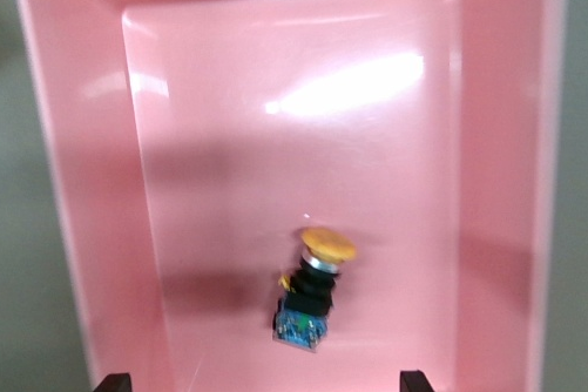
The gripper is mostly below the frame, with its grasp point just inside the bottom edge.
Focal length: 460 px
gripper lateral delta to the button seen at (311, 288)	0.02 meters to the right.
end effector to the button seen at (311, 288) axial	0.15 meters.
